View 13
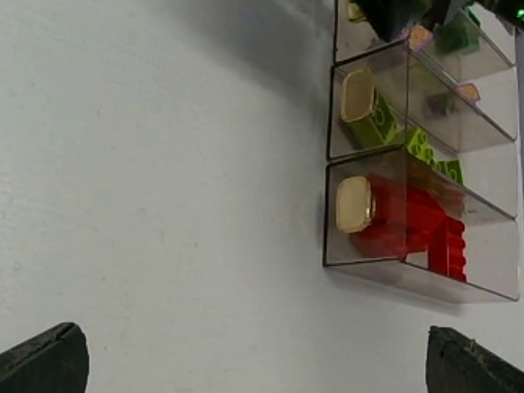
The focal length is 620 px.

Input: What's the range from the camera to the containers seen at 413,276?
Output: 46.4 centimetres
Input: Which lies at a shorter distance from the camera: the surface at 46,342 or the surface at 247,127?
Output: the surface at 46,342
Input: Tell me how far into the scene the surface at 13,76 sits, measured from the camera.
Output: 29.2 centimetres
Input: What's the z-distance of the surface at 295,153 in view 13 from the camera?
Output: 44.0 centimetres
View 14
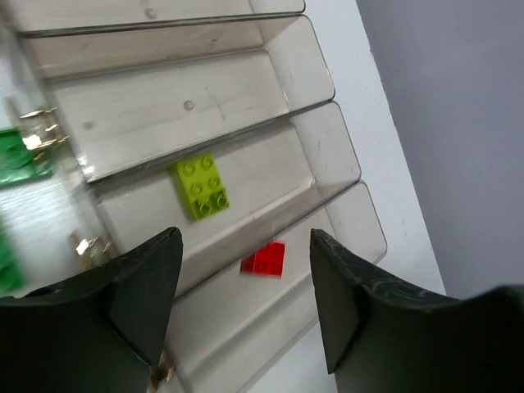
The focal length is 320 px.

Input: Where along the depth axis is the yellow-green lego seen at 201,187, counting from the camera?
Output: 24.3 centimetres
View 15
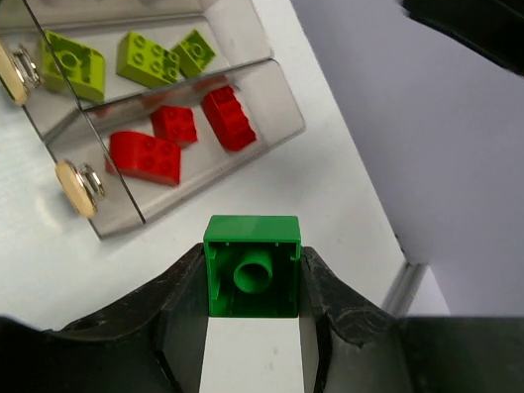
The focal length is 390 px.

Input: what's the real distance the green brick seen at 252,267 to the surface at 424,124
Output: 53.2 centimetres
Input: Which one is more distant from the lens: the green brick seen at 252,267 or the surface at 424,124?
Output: the surface at 424,124
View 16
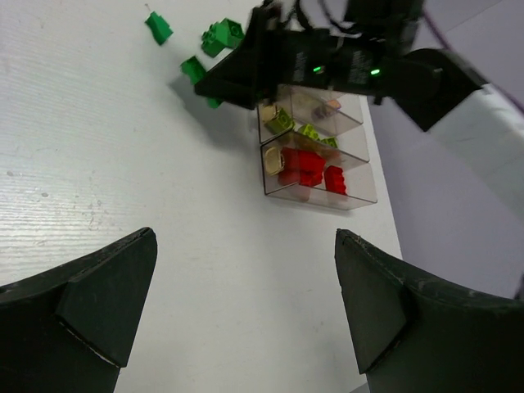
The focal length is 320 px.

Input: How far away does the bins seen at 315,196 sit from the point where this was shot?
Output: 48.8 centimetres
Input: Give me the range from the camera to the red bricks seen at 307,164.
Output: 49.2 centimetres
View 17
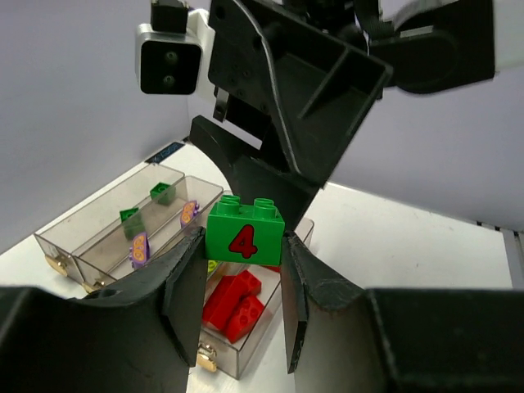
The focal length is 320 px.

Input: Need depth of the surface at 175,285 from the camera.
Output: 8.9 centimetres
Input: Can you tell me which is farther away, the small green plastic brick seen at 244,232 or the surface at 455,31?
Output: the surface at 455,31
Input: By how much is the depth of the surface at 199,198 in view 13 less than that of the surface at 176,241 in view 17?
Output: 7.8 centimetres
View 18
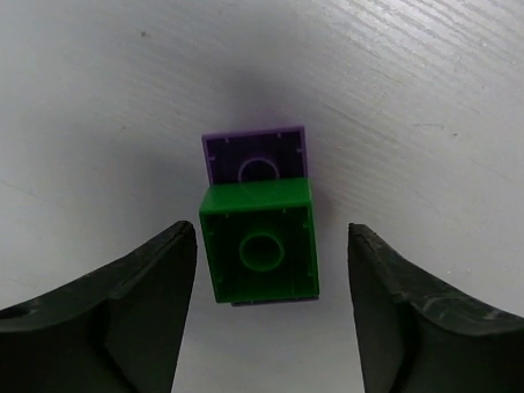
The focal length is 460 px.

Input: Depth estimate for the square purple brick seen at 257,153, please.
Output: 14.0 centimetres
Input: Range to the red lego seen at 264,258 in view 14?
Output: 27.1 centimetres
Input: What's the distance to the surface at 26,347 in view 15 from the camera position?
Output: 4.1 centimetres
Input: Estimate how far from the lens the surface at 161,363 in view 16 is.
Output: 30.5 centimetres
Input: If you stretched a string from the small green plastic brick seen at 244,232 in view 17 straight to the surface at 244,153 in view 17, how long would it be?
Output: 9.1 centimetres
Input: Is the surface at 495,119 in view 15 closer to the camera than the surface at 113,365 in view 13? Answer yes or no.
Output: no
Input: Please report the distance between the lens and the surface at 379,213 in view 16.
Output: 70.1 centimetres
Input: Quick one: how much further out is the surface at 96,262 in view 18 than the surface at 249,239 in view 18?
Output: 5.5 centimetres
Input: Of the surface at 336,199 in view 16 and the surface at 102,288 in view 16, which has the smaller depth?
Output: the surface at 102,288 in view 16
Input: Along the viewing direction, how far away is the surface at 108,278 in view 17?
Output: 37.7 centimetres
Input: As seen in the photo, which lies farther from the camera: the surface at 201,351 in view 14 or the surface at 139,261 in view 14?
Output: the surface at 201,351 in view 14
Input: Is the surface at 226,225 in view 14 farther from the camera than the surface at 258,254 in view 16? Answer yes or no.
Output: no
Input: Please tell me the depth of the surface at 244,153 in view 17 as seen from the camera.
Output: 21.0 centimetres
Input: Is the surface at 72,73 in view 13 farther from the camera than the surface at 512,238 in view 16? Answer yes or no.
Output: no
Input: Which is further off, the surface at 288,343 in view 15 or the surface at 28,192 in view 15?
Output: the surface at 288,343 in view 15
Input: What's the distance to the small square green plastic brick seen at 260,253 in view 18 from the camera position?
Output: 13.5 centimetres
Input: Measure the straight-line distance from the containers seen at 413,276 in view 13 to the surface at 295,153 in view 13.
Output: 13.2 centimetres
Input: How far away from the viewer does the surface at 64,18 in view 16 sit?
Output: 32.5 centimetres
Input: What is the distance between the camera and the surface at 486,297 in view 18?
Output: 18.3 centimetres
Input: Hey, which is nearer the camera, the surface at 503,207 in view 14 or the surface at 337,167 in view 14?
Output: the surface at 337,167 in view 14
